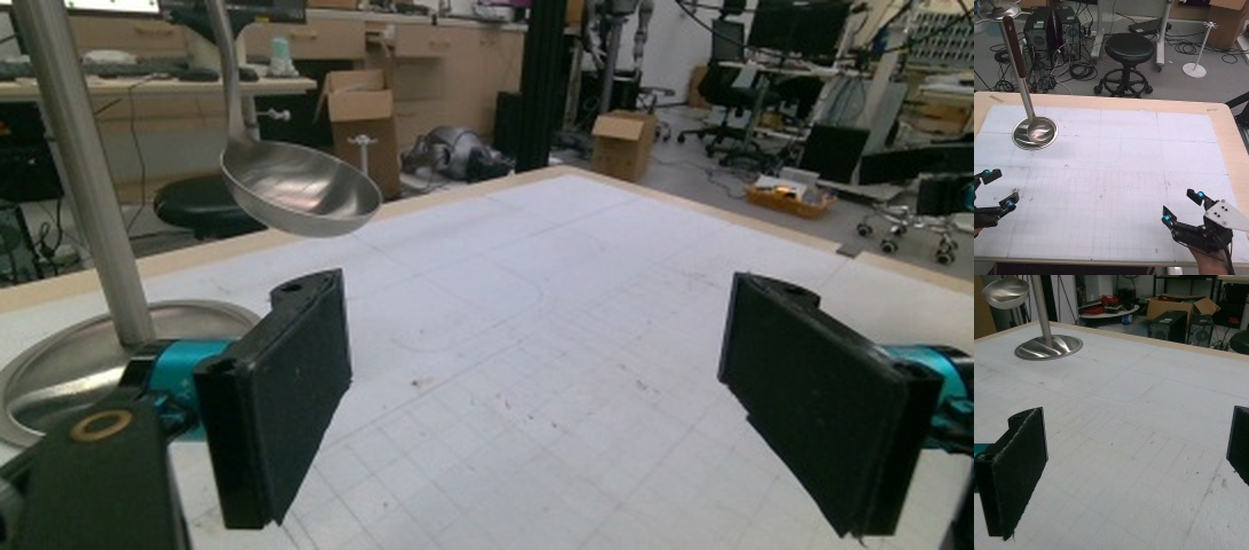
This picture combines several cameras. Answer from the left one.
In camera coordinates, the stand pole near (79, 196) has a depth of 25.6 cm.
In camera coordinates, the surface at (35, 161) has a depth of 212.0 cm.
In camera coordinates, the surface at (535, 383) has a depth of 32.4 cm.
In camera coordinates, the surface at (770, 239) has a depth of 58.8 cm.
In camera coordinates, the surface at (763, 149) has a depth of 371.9 cm.
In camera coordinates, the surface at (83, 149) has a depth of 24.6 cm.
